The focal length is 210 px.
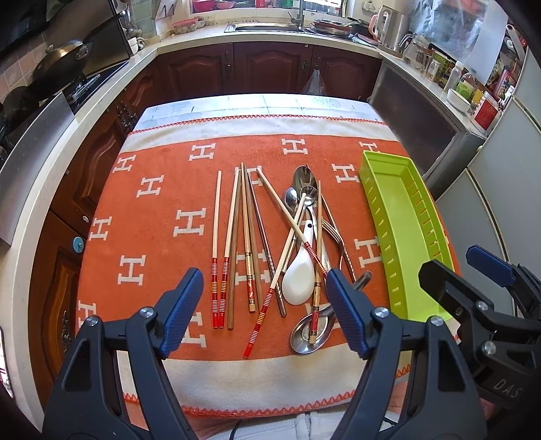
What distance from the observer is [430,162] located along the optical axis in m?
0.62

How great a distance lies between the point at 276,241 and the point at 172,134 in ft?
1.07

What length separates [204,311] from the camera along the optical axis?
0.763 feet

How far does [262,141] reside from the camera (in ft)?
1.29

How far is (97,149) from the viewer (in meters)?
0.41

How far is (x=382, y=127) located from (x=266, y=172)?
37.2 centimetres

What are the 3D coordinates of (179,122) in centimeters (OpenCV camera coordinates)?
(-19.9, -21.4, 42.7)

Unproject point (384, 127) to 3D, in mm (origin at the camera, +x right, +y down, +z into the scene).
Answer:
(326, -235, 466)

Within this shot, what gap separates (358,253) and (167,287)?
274mm

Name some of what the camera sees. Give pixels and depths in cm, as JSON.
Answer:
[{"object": "empty green tray", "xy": [402, 237], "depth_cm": 29.2}, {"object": "steel ladle spoon", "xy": [304, 333], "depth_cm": 21.7}, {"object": "orange cloth", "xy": [159, 217], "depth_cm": 29.9}, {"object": "fork", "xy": [333, 230], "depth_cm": 29.2}, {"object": "white ceramic spoon", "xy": [299, 278], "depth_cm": 24.6}]

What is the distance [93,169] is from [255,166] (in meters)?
0.44

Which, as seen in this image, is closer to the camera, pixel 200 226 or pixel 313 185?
pixel 200 226

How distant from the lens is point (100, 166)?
0.43 m

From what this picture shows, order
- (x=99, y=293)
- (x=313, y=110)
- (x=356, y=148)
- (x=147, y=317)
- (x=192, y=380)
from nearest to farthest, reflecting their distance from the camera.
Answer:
(x=147, y=317) < (x=192, y=380) < (x=99, y=293) < (x=356, y=148) < (x=313, y=110)

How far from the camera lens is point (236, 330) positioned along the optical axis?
0.730 feet

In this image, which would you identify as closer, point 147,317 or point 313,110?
point 147,317

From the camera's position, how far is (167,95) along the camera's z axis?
0.86 meters

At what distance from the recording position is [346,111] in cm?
49.0
